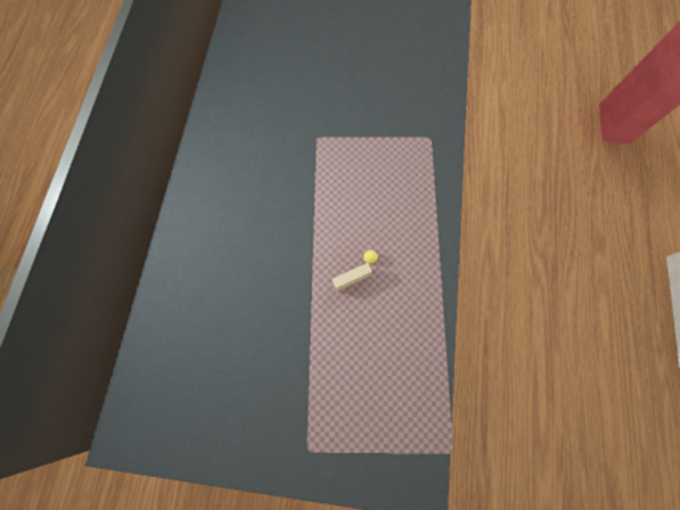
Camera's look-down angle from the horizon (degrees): 73
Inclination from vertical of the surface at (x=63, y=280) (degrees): 0
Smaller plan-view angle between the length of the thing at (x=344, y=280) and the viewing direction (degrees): 66
